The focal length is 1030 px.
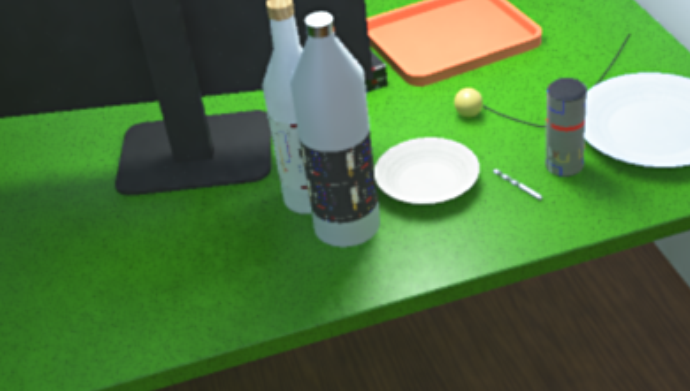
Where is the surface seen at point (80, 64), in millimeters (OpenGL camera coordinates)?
(-355, 177, -1429)

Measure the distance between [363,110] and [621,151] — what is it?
0.410 meters

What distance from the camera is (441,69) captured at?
63.31 inches

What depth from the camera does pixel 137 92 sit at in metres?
1.461

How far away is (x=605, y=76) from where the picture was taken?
1.583 m

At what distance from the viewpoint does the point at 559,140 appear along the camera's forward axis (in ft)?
4.476

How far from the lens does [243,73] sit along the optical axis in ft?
4.751

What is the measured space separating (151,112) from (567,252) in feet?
2.309

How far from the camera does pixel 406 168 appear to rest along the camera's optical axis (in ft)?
4.756

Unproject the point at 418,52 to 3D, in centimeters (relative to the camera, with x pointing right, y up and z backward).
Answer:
(12.1, 23.5, -168.7)

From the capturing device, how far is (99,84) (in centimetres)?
145.0

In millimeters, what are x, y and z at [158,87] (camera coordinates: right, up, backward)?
(-252, 146, -1426)

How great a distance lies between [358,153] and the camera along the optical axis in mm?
1261

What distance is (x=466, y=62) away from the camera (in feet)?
5.319
